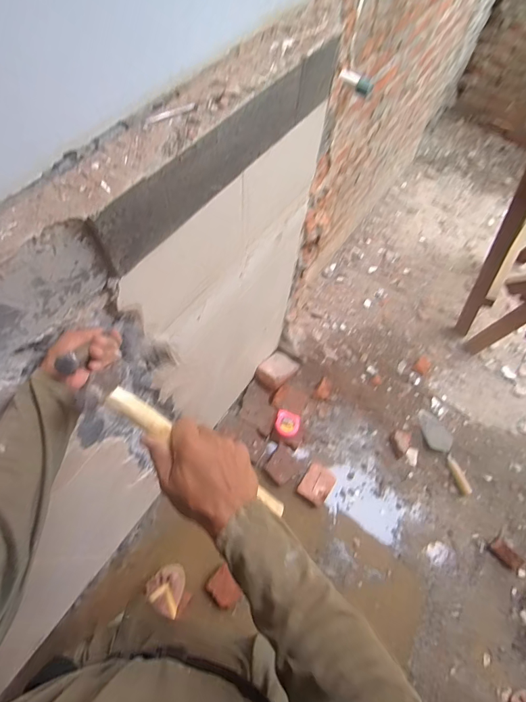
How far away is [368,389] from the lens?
149.4 cm

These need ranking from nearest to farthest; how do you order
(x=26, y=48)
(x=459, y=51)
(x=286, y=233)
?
(x=26, y=48)
(x=286, y=233)
(x=459, y=51)

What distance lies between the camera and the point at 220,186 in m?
0.558

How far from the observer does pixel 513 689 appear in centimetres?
113.0

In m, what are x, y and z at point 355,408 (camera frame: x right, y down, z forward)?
(0.357, 0.219, 1.478)

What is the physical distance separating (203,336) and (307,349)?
73.6cm

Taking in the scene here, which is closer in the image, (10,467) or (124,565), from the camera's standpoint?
(10,467)

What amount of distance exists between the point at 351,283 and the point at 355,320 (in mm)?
188

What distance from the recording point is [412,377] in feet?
4.889

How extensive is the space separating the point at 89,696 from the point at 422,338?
5.106 ft

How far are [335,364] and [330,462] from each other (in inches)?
14.97

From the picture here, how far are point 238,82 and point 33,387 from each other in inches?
17.96

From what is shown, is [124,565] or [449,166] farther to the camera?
[449,166]

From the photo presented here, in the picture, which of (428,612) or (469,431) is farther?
(469,431)

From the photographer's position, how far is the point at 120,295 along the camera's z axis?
1.664 ft

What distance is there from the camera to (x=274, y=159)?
25.44 inches

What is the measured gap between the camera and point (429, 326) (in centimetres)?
162.4

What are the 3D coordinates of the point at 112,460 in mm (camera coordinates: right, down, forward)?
(-305, 222, 779)

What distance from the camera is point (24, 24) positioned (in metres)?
0.407

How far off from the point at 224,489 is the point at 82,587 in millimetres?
1009

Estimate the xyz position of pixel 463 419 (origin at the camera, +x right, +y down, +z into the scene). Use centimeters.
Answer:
(75.3, 25.8, 144.4)

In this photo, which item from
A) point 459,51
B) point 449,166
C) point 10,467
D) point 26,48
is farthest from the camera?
point 449,166

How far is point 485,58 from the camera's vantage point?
191.7 centimetres
